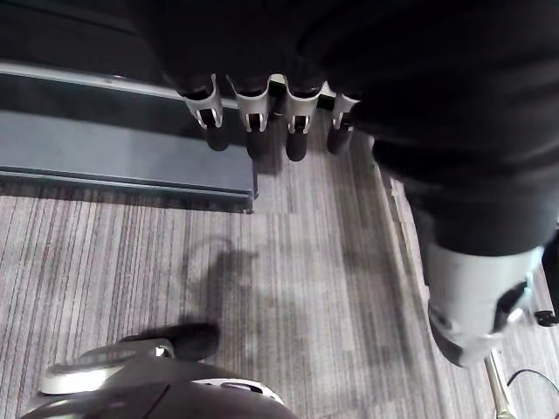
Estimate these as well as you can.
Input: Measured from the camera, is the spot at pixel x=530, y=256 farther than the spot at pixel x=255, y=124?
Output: No
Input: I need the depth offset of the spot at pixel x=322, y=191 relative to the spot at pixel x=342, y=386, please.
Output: It's 6.3in deeper.
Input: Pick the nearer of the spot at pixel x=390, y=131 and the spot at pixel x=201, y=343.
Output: That would be the spot at pixel x=390, y=131.
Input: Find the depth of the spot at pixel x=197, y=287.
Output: About 22.9in from the camera.
